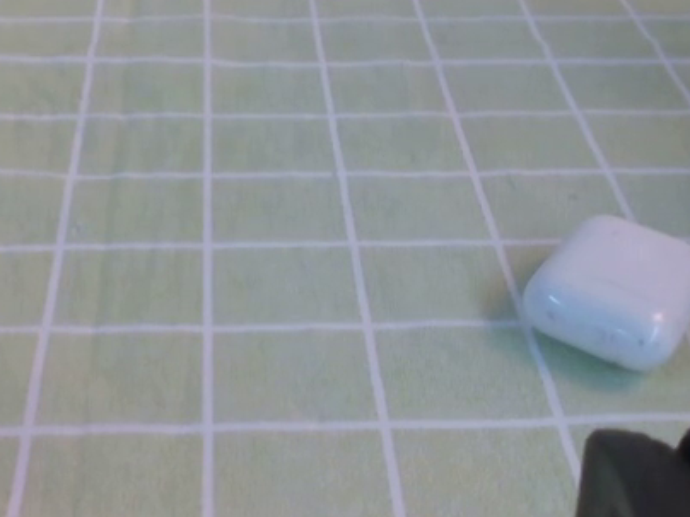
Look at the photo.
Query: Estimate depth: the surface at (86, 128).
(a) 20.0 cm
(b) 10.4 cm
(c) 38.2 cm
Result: (c)
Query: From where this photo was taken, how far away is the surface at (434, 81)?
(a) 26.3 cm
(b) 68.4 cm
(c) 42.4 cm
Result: (c)
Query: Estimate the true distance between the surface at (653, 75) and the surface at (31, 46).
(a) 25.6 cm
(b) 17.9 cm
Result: (a)
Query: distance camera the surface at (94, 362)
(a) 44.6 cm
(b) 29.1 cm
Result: (b)
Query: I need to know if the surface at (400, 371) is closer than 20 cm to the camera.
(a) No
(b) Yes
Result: (a)
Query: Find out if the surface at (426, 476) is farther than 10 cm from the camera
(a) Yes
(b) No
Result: (a)
